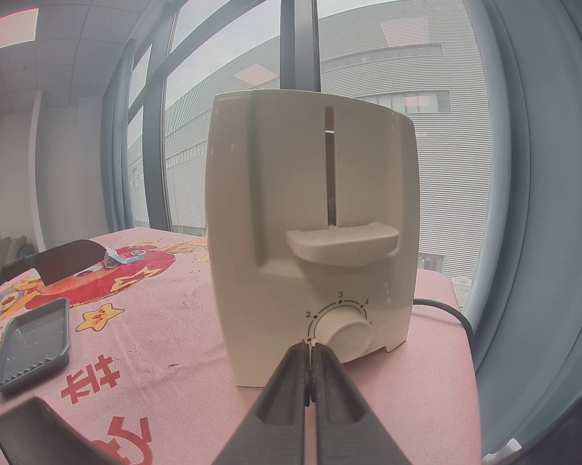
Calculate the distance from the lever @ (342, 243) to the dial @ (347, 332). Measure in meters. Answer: 0.048 meters
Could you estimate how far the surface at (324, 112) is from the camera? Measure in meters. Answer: 0.086 meters
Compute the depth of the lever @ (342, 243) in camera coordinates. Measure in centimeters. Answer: 7.4 centimeters
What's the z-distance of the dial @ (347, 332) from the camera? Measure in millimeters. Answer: 88 millimeters
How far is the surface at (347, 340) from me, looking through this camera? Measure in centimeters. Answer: 8.9 centimeters
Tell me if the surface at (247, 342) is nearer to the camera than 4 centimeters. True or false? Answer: False
